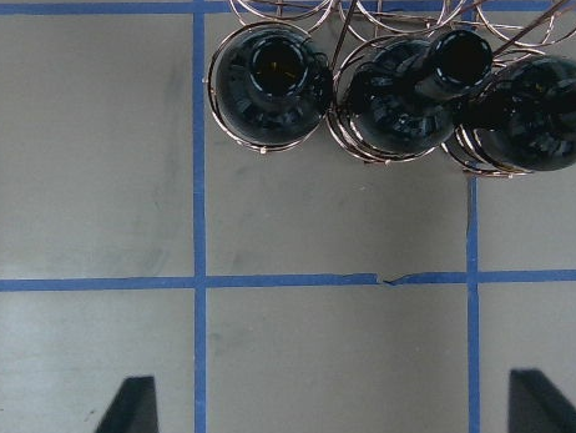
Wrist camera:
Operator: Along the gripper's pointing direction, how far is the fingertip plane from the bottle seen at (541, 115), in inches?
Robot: 6.9 inches more.
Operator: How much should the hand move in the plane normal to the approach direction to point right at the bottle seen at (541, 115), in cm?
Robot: You'd move 13.4 centimeters to the right and 7.5 centimeters up.
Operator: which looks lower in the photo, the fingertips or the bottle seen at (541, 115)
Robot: The fingertips are lower in the photo.
